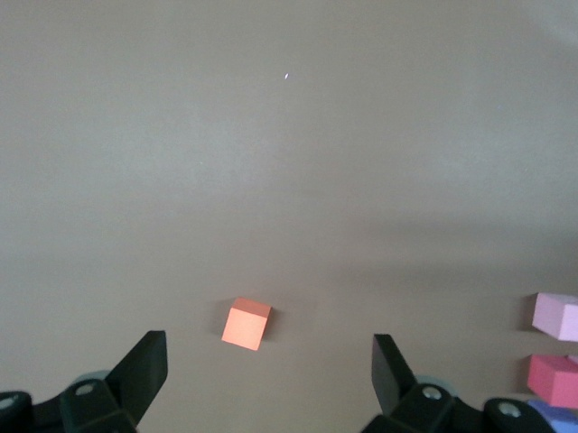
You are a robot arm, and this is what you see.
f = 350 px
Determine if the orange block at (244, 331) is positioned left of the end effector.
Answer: yes
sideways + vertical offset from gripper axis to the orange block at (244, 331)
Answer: You'd move 7.0 centimeters left and 16.0 centimeters down.
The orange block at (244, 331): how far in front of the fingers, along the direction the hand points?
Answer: About 40.6 centimeters, forward only.
